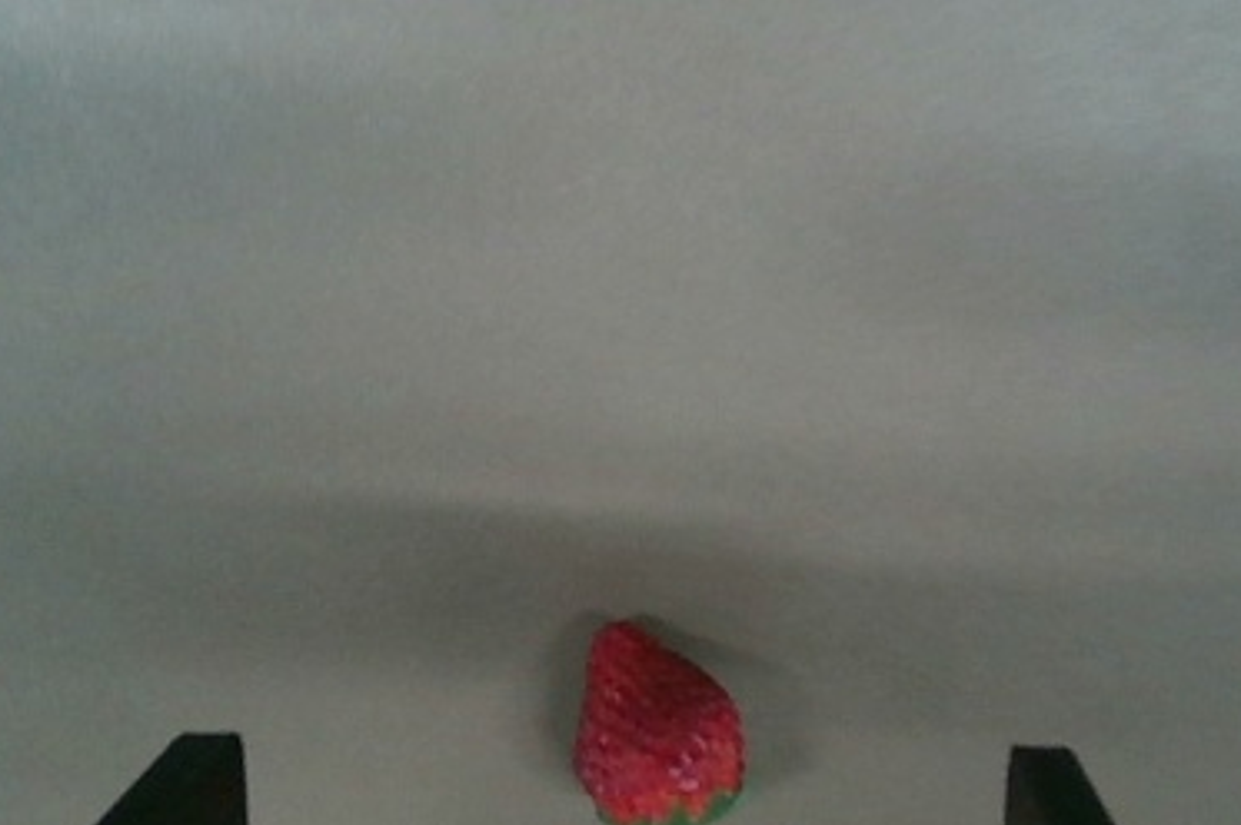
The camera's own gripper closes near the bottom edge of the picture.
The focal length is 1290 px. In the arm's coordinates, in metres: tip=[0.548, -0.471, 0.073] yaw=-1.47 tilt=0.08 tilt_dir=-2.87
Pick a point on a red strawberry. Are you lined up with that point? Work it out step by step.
Red strawberry: at (657, 750)
Where the gripper would land: (647, 597)
Error right in the picture ≈ 0.002 m
Error up in the picture ≈ -0.020 m
Picture right, in the arm's axes = (cos(yaw), sin(yaw)) = (cos(-1.47), sin(-1.47)) = (0.101, -0.995)
Picture up, in the arm's axes = (-sin(yaw), cos(yaw)) = (0.995, 0.101)
Move = error right × picture right + error up × picture up = 0.002 × (0.101, -0.995) + (-0.020) × (0.995, 0.101) = (-0.020, -0.004) m
Target = tip + move = (0.548, -0.471) + (-0.020, -0.004) = (0.528, -0.475) m
Length of the move = √((-0.020)² + (-0.004)²) = 0.02040 m
Lined up (within 0.02 m)? 0.02040 ≥ 0.02, so no
